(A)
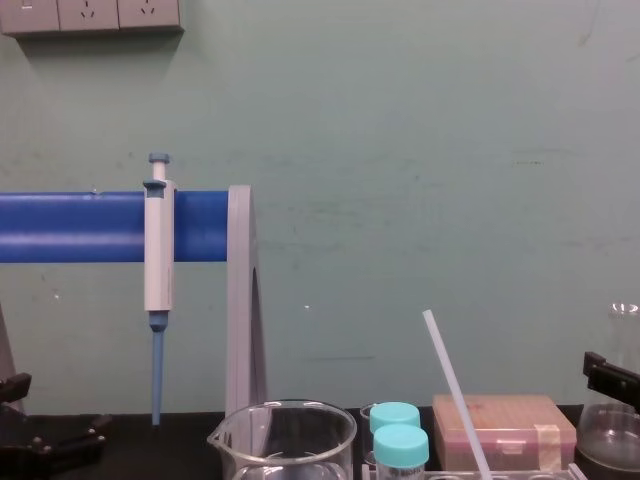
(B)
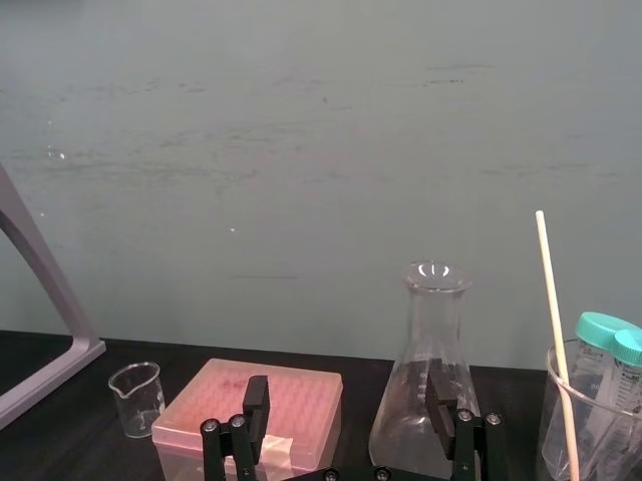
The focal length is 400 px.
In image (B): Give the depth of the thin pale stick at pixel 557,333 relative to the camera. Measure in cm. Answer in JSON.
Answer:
{"value_cm": 25.5}
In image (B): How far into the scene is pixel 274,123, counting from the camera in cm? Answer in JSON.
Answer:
{"value_cm": 61.5}
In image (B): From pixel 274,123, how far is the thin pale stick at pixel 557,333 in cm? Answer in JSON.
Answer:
{"value_cm": 49.4}
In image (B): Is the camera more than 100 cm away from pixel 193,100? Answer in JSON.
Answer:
{"value": false}
